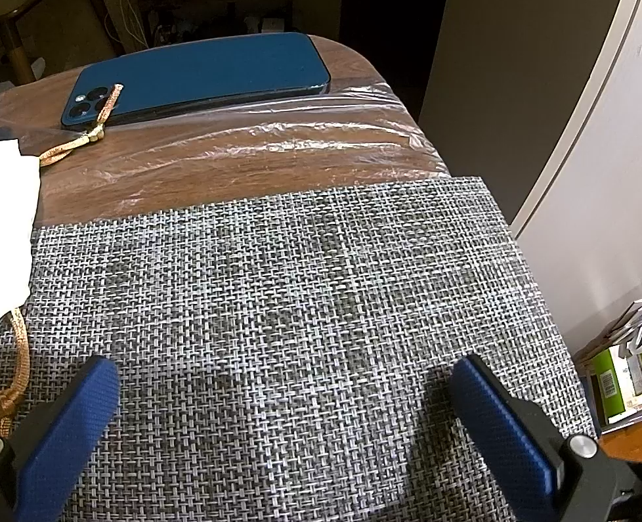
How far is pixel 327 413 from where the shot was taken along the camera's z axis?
106 millimetres

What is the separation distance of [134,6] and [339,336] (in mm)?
1572

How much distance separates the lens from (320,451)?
100 mm

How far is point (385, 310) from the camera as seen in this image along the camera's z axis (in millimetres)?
126

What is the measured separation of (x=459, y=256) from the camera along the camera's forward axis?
0.140m

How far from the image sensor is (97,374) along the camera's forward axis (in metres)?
0.091

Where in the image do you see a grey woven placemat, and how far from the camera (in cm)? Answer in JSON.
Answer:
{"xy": [295, 309], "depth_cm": 12.3}

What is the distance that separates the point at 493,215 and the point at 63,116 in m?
0.209

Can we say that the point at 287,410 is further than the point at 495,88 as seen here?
No

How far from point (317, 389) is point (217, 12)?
4.836 feet

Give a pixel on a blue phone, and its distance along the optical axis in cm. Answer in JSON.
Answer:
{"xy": [203, 76], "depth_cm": 18.5}

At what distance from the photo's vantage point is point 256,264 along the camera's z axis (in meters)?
0.131

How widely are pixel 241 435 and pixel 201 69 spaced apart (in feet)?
0.581

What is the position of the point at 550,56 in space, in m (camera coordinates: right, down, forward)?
(0.219, -0.187, 0.298)

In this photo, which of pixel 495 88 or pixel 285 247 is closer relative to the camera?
pixel 285 247

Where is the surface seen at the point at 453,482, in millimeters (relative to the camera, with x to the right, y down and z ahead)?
(38, 62, 96)

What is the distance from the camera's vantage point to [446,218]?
14.9 centimetres

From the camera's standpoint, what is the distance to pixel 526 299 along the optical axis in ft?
0.433

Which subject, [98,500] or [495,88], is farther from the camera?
[495,88]
